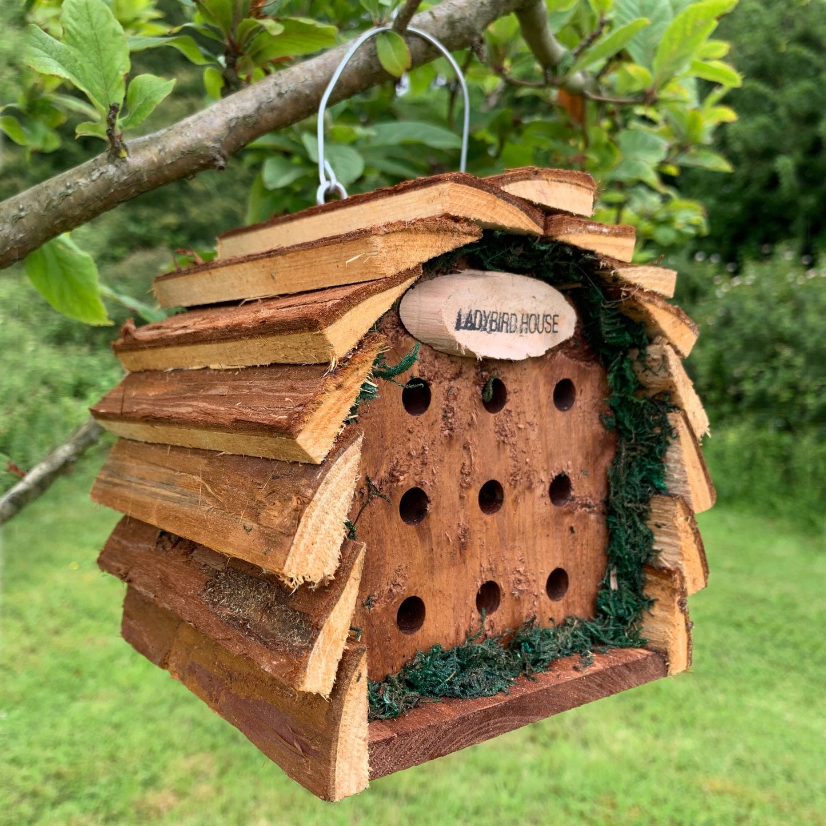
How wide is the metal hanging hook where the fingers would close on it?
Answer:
1.8 inches.
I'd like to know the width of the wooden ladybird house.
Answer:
5.9 inches.
